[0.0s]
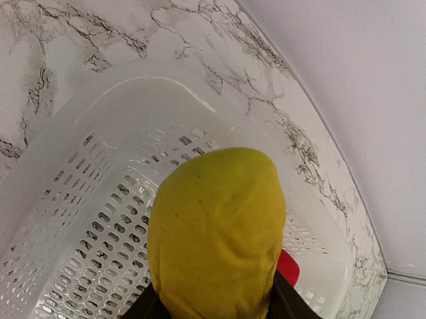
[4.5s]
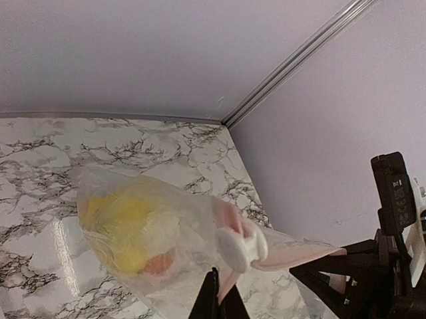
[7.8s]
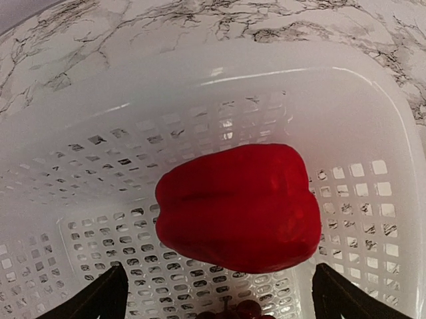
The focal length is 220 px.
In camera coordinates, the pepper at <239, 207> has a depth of 10 cm.
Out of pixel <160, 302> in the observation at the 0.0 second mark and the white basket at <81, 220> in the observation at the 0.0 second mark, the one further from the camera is the white basket at <81, 220> in the observation at the 0.0 second mark.
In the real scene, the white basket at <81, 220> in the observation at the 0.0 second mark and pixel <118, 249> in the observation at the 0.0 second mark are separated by 4 cm, point to point.
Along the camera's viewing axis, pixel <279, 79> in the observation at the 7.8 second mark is 7 cm out.
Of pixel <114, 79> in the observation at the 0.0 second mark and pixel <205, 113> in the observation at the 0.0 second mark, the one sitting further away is pixel <205, 113> in the observation at the 0.0 second mark.
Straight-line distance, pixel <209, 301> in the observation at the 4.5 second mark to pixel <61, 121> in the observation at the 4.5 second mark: 49 cm.
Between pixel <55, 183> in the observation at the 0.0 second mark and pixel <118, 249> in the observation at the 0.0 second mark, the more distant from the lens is pixel <118, 249> in the observation at the 0.0 second mark.
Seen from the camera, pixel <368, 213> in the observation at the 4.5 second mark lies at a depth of 47 cm.
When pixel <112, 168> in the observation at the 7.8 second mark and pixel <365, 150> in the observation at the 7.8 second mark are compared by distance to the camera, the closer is pixel <365, 150> in the observation at the 7.8 second mark.
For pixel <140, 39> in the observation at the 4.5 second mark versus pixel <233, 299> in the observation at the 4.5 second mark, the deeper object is pixel <140, 39> in the observation at the 4.5 second mark.
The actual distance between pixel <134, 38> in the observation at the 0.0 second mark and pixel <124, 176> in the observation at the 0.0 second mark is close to 13 cm.
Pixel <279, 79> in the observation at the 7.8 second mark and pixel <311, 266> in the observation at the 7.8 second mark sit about 16 cm from each other.
